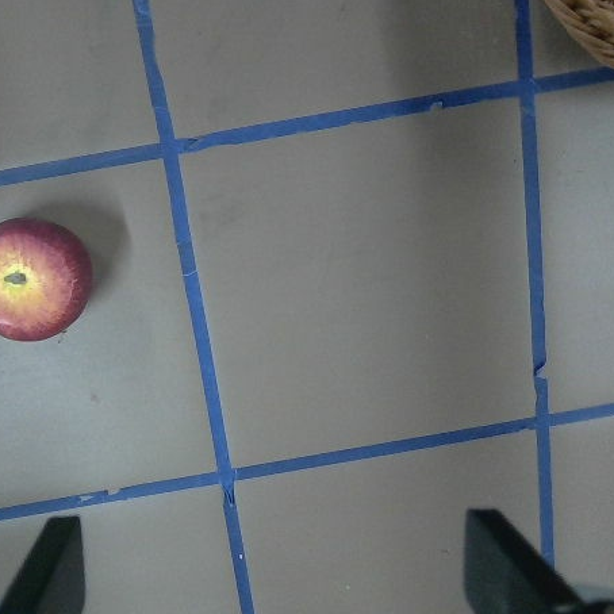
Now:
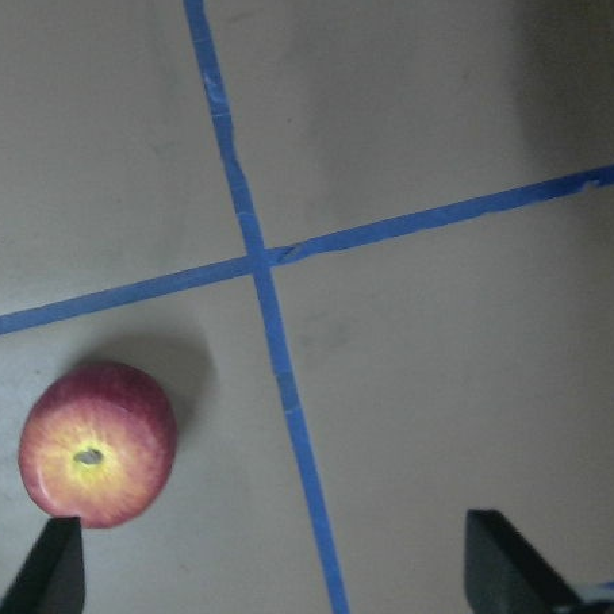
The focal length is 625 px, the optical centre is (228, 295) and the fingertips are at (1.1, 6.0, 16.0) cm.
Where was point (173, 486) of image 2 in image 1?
[90, 329]
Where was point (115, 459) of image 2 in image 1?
[36, 281]
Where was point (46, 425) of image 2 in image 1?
out of view
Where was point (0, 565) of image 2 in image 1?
out of view
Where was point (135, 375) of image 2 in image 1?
[61, 228]
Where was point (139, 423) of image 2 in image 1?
[57, 255]
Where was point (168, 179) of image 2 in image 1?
[100, 78]
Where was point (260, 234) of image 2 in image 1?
[171, 126]
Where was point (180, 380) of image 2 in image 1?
[100, 242]
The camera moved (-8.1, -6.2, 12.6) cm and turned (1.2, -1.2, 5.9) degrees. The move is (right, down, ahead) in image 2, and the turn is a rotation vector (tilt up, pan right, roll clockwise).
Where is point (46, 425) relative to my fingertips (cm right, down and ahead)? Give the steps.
Match in image 1: out of view, so can't triangulate
Depth ≈ 26.2 cm
Right of the camera = (x − centre x) × depth ÷ focal length = (46 − 228) × 26.2 ÷ 625 = -7.6 cm
Down from the camera = (y − centre y) × depth ÷ focal length = (425 − 295) × 26.2 ÷ 625 = 5.4 cm
From the fingertips = (right, down, depth) − fingertips = (-7.6, 5.4, 26.2) − (1.1, 6.0, 16.0) = (-8.7, -0.6, 10.2) cm
Between the fingers? no
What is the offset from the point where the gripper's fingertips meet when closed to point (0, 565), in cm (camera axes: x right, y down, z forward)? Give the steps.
Match in image 1: out of view, so can't triangulate
Depth ≈ 31.4 cm
Right of the camera = (x − centre x) × depth ÷ focal length = (0 − 228) × 31.4 ÷ 625 = -11.5 cm
Down from the camera = (y − centre y) × depth ÷ focal length = (565 − 295) × 31.4 ÷ 625 = 13.6 cm
From the fingertips = (right, down, depth) − fingertips = (-11.5, 13.6, 31.4) − (1.1, 6.0, 16.0) = (-12.6, 7.6, 15.4) cm
Between the fingers? no
